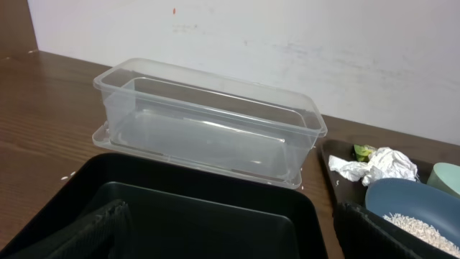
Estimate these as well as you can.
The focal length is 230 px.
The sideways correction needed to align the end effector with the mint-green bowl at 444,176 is 34.6 centimetres to the right.
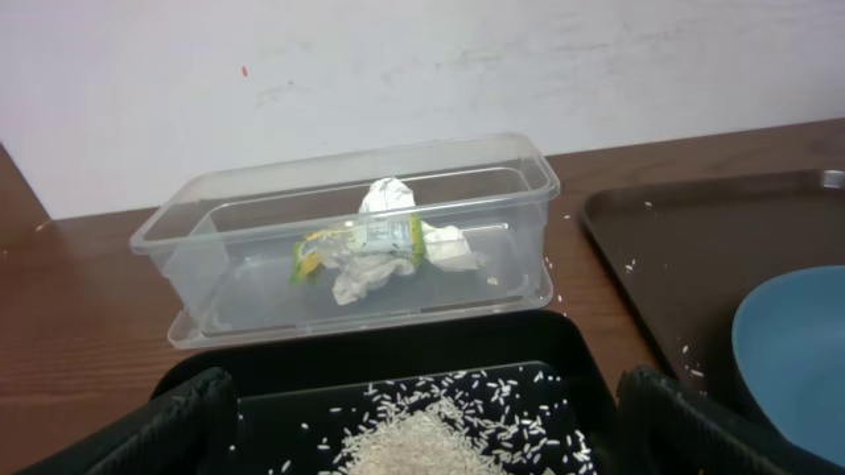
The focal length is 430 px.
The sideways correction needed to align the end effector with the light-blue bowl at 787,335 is 23.0 centimetres to the right.
